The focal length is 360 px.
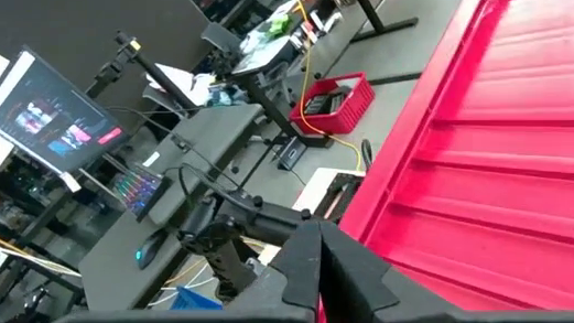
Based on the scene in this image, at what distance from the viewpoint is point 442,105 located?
0.22 metres

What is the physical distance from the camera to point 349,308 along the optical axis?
6.9cm

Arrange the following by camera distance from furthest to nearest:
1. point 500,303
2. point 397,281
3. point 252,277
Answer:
point 252,277, point 500,303, point 397,281

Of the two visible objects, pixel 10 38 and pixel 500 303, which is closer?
pixel 500 303

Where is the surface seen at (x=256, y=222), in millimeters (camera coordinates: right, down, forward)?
(-39, 77, 446)

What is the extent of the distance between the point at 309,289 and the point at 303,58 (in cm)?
373.3

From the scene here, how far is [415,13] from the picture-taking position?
3086mm

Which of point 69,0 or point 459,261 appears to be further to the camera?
point 69,0

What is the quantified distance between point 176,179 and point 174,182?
0.044 feet

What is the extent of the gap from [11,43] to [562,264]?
120.72 inches

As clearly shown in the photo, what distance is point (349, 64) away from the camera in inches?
127.53

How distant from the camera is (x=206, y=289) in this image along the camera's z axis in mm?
2234

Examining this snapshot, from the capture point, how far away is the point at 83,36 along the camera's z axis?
2.64m

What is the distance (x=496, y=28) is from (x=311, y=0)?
2517mm

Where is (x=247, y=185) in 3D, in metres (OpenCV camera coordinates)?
(-0.333, 0.205, 2.973)

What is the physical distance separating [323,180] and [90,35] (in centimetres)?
252.8

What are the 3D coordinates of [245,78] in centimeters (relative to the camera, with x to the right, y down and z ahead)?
(-28.7, -56.5, 245.1)

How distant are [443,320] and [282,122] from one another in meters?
2.73

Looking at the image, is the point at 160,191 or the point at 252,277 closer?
the point at 252,277

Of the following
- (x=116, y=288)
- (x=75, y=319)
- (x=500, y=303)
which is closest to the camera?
(x=75, y=319)

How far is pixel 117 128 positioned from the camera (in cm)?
95.0

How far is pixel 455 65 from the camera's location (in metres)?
0.23

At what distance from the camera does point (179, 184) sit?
40.88 inches
